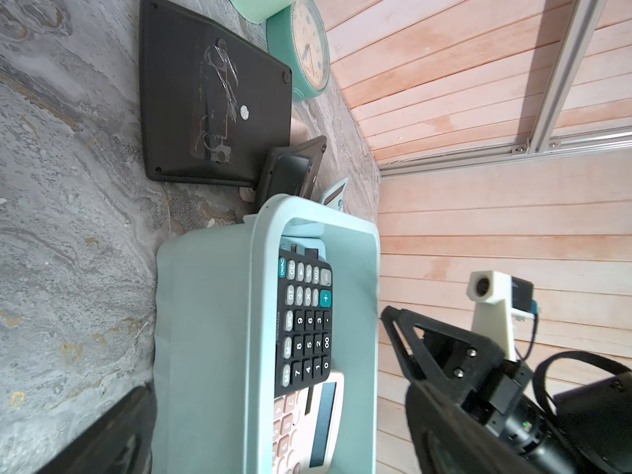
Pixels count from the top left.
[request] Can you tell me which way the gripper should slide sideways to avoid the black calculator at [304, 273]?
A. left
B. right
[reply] A.
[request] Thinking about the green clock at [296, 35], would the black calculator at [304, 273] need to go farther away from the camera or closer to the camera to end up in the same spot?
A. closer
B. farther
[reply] B.
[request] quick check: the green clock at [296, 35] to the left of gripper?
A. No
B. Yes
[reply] A.
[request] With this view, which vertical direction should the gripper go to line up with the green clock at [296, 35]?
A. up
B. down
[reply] A.
